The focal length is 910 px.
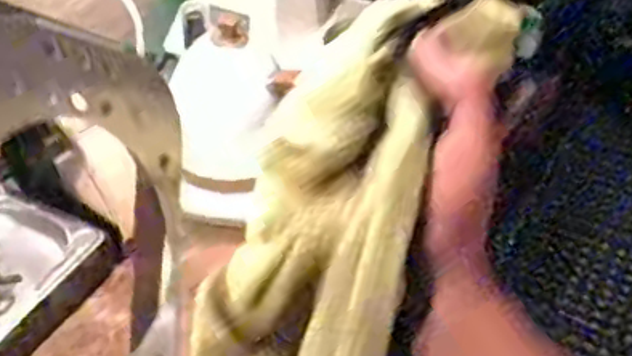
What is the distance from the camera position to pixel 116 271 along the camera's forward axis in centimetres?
86.9

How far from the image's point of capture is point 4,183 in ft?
2.981

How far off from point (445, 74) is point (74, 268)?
556 mm

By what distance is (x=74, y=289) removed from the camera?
33.01 inches

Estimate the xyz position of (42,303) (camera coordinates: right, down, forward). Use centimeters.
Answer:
(-24.1, 11.0, 81.3)

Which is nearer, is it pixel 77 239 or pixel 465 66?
pixel 465 66

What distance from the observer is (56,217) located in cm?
89.0

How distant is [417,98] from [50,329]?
54.3cm

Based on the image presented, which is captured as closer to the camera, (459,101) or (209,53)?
(459,101)

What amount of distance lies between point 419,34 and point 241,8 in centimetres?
74.1

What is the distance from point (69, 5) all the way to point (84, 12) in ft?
0.112

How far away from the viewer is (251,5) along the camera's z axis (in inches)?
42.98

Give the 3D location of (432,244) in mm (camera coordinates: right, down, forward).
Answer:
(50, 28, 397)

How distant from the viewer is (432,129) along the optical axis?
0.380 meters

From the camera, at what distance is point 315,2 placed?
44.41 inches

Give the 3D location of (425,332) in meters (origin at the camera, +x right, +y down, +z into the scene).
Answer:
(0.049, 0.068, 0.415)

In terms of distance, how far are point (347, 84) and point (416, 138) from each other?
3.8cm

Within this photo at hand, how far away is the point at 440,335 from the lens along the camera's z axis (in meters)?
0.413

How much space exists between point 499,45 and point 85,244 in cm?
57.5

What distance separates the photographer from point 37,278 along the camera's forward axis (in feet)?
2.799
